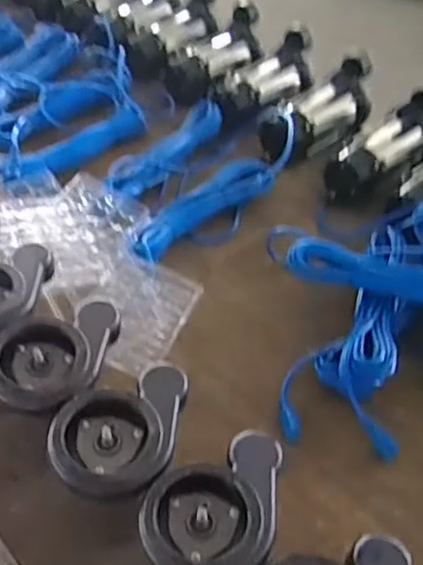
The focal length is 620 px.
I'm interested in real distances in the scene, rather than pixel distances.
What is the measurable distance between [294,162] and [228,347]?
46.4 cm

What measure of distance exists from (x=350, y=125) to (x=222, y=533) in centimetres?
100.1

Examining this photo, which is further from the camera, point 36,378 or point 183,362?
point 183,362

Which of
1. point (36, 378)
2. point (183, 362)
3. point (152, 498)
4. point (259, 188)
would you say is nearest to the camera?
point (152, 498)

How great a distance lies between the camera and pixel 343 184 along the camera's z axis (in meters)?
1.198

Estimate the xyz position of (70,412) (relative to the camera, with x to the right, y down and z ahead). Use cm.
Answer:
(-14.6, 13.4, 62.2)

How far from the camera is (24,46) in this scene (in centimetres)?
150.8

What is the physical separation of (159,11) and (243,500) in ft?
4.606

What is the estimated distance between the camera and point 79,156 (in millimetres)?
1230

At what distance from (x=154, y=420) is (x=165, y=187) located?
2.196ft

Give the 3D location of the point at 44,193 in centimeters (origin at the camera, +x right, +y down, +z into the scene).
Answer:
(-30.5, -16.2, 112.3)

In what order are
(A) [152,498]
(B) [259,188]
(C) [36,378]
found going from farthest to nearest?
(B) [259,188] > (C) [36,378] > (A) [152,498]

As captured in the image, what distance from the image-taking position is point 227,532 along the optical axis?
57.0 centimetres

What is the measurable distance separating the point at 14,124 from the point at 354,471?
34.84 inches

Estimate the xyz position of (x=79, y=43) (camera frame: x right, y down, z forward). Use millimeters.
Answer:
(-320, -573, 1521)

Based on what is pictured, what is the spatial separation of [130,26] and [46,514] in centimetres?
120.4

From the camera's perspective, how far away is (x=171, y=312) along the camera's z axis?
916 millimetres

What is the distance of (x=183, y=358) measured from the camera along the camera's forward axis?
905 mm

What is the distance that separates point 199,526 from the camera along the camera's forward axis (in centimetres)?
56.9

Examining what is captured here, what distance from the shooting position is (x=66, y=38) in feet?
4.986

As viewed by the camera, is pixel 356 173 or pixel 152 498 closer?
pixel 152 498

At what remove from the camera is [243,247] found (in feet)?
3.685

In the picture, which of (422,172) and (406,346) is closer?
(406,346)
